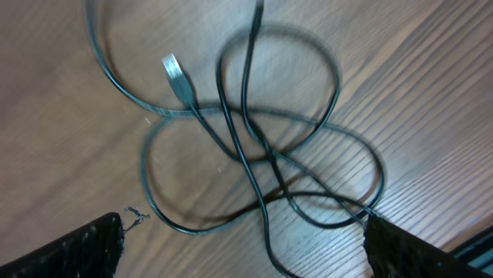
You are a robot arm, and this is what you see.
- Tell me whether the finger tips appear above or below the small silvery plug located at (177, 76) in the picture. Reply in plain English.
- The finger tips appear below the small silvery plug located at (177, 76) in the picture.
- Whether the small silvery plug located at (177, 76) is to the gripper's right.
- no
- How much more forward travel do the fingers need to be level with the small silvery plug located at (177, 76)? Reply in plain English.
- Along the gripper's pointing direction, the small silvery plug located at (177, 76) lies ahead of the fingertips by 15.5cm.
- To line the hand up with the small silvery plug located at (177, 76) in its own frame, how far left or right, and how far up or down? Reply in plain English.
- Aligning the claw with the small silvery plug located at (177, 76) in the gripper's frame takes 6.2cm left and 2.5cm up.
